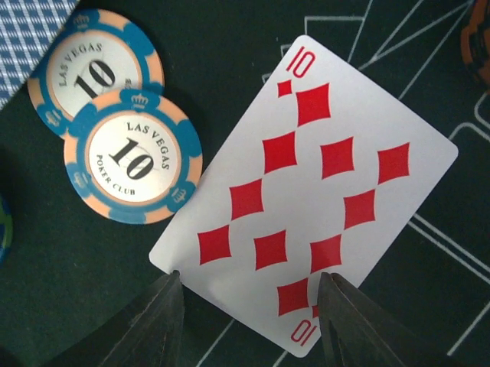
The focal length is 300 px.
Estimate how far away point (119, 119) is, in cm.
8.5
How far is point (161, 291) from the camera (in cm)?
7.7
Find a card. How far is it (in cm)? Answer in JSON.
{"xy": [327, 164], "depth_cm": 9.2}
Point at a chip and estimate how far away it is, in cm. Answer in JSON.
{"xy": [101, 53], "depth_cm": 8.6}
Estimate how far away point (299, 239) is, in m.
0.094
